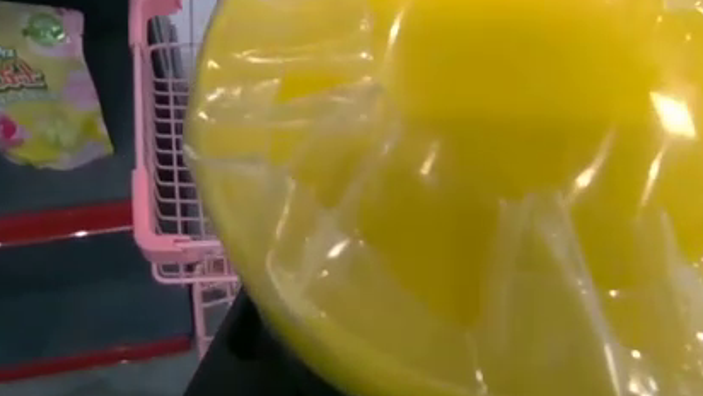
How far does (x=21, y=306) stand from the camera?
101.1 cm

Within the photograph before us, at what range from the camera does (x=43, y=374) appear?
998 millimetres

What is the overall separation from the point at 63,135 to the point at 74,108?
45 mm

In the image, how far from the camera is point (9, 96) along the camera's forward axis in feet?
2.063

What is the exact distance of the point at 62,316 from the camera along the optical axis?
1.013 meters

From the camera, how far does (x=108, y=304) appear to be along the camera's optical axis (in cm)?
103.2

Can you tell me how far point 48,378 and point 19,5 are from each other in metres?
0.723

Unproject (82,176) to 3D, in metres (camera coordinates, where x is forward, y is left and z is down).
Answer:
(0.712, 0.335, -0.026)

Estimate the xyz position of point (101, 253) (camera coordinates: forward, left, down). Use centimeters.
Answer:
(106.7, 46.8, 10.6)

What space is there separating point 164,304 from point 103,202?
393 millimetres

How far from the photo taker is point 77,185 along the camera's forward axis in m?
0.707

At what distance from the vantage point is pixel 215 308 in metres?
1.070

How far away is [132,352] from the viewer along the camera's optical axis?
1016mm

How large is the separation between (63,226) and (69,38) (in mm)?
239

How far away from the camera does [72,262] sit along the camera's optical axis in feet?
3.460

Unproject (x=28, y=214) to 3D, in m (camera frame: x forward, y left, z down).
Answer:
(0.687, 0.388, 0.020)
